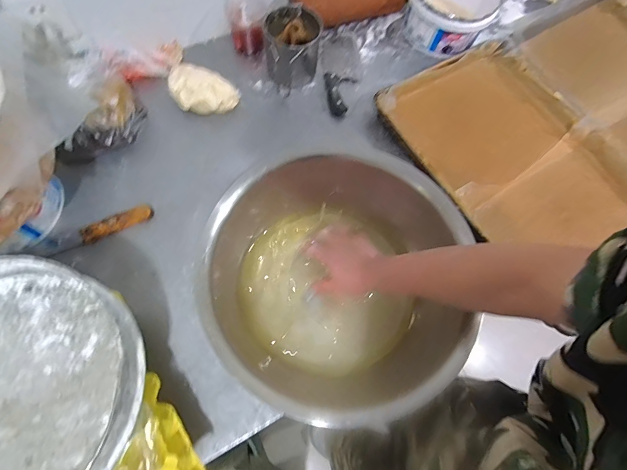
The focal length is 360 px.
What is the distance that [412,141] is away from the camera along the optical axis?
0.739 m

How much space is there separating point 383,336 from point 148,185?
53.1cm

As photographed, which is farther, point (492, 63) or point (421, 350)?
point (492, 63)

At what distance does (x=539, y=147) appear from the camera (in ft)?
2.629

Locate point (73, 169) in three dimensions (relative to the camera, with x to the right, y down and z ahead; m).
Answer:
(-0.486, -0.134, 0.723)

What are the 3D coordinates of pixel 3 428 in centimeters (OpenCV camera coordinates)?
(-34.9, 21.8, 40.1)

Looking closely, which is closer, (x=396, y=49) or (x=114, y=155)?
(x=114, y=155)

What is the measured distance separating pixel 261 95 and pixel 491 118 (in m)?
0.528

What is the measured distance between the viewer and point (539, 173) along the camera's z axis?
0.776 metres

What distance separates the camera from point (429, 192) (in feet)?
1.981

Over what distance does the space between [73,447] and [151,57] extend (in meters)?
0.717

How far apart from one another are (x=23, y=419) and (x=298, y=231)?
448mm

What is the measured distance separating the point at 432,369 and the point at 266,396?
0.283 meters

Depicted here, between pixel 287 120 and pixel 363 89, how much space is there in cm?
20.8

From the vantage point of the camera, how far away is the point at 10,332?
1.465 feet

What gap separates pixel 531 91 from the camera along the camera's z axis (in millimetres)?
840

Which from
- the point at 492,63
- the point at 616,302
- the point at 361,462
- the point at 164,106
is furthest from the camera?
the point at 492,63

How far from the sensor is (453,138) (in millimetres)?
777

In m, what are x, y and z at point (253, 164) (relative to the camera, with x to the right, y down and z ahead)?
(-0.126, -0.149, 0.746)

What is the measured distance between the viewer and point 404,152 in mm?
774

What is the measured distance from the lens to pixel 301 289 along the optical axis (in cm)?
63.4

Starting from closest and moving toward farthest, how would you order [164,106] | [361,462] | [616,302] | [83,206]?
[616,302]
[361,462]
[83,206]
[164,106]

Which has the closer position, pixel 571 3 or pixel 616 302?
pixel 616 302
